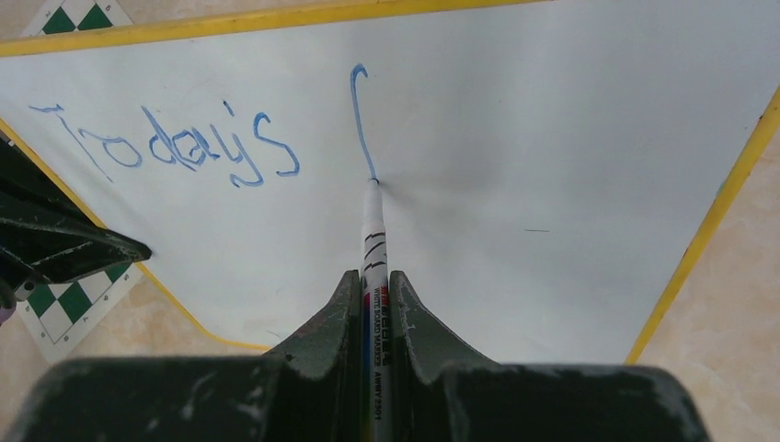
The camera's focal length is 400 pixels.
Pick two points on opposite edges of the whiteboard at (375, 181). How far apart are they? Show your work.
Real size ~ 33.4 cm
Edges: (64, 181), (722, 181)
Size in the image = 722 - 64 = 658 px
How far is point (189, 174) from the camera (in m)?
0.210
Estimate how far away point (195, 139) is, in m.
0.190
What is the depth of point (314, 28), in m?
0.138
